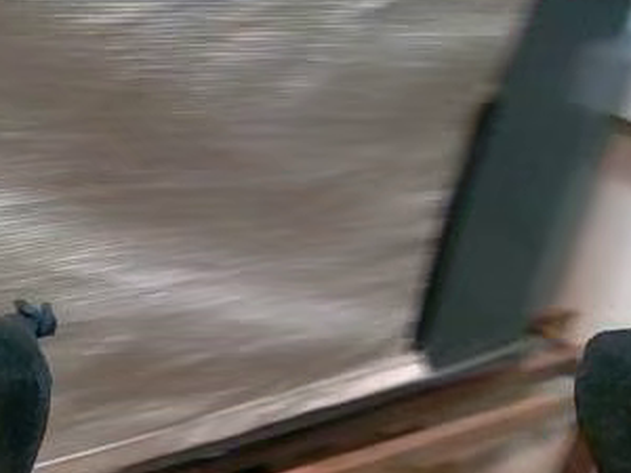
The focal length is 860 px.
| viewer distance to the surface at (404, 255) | 35 cm |
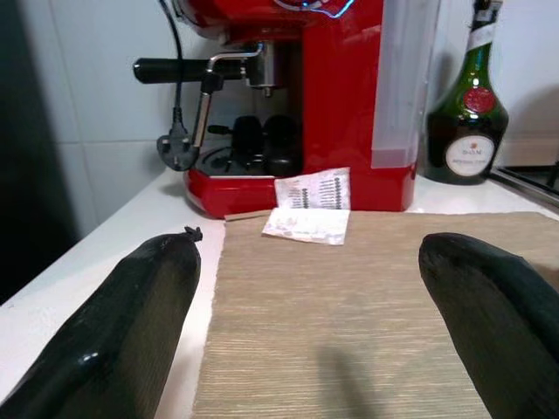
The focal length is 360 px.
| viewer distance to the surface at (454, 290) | 8 cm |
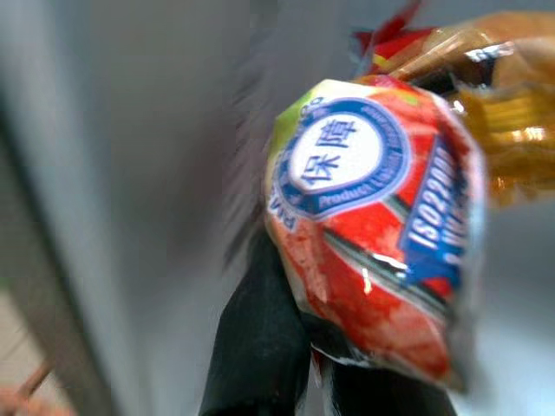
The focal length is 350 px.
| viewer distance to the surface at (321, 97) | 7 cm |
